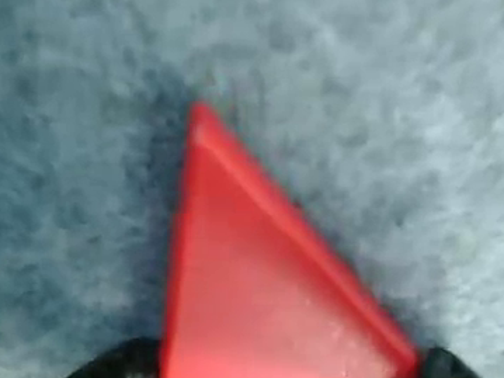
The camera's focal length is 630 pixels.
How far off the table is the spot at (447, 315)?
It's 0.0 inches up.
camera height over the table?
The camera is at 3.1 inches.
